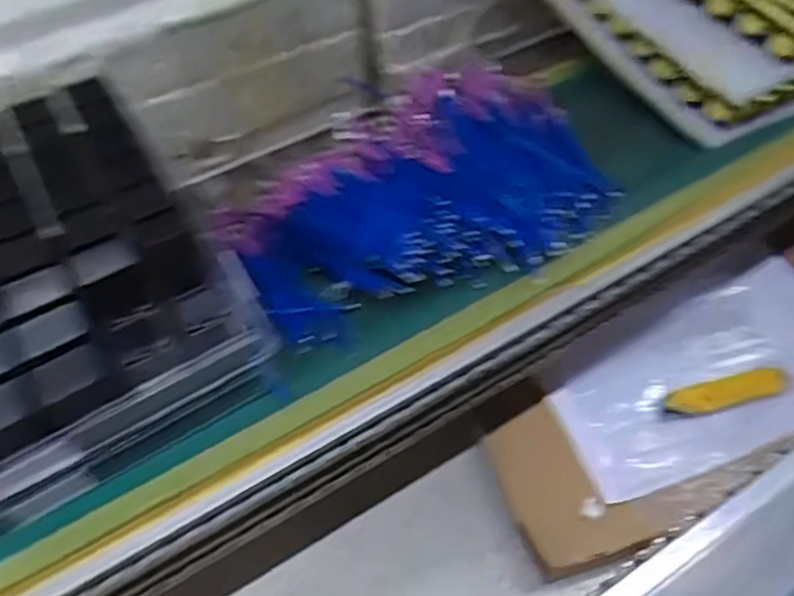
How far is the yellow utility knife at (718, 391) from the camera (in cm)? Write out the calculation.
Opposite edges: (664, 408), (788, 376)
Actual size across the view ~ 8.8 cm
Apparent size = sqrt((788 - 664)**2 + (408 - 376)**2) = 128 px
Focal length ~ 630 px
Depth = focal length * actual size / apparent size = 630 * 8.8 / 128 = 43.3 cm
